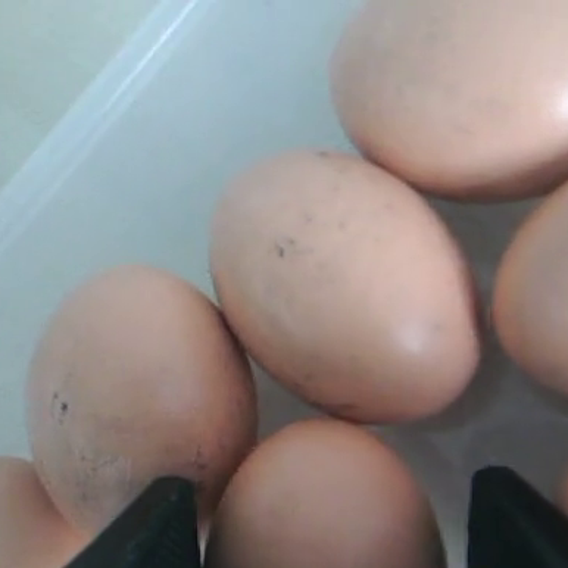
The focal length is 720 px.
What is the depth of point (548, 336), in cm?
11.0
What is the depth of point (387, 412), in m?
0.122
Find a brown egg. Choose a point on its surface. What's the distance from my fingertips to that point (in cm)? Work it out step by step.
Where the fingertips would meet: at (332, 529), depth ≈ 12.0 cm
Brown egg: at (140, 381), depth ≈ 12.4 cm
Forward = object depth − fingertip depth = 12.4 − 12.0 = 0.4 cm
Right of the fingertips ≈ -3.3 cm
Down from the fingertips ≈ -2.4 cm
Distance = √(forward² + right² + down²) = √(0.4² + (-3.3)² + (-2.4)²) = 4.1 cm
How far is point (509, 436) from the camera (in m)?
0.151
